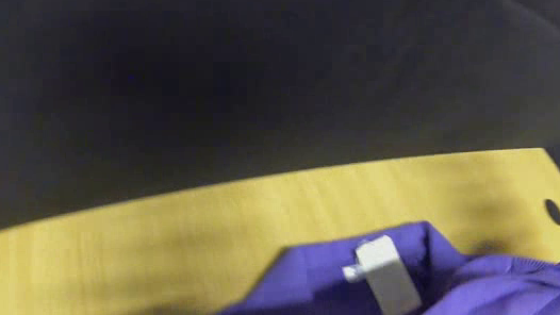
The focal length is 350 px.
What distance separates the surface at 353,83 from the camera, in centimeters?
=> 26.1 cm.
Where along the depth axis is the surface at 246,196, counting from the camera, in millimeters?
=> 386 mm.
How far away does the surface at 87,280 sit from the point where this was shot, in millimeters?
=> 286 mm.
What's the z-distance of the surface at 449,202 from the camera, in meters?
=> 0.444 m.
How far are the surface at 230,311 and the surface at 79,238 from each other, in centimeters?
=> 19.1 cm.
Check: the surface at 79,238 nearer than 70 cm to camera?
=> Yes.
